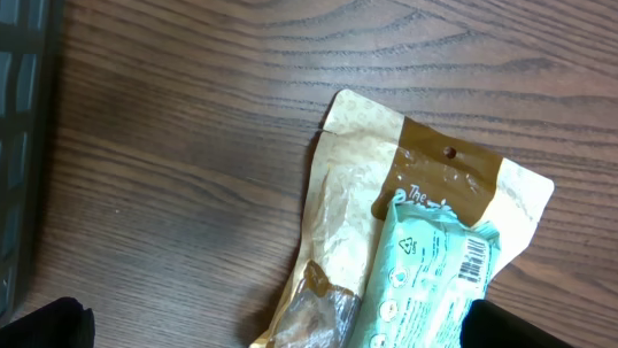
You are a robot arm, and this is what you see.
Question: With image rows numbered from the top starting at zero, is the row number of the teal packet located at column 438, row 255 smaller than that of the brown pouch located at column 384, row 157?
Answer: no

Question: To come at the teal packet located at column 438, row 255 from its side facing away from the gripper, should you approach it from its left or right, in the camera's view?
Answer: right

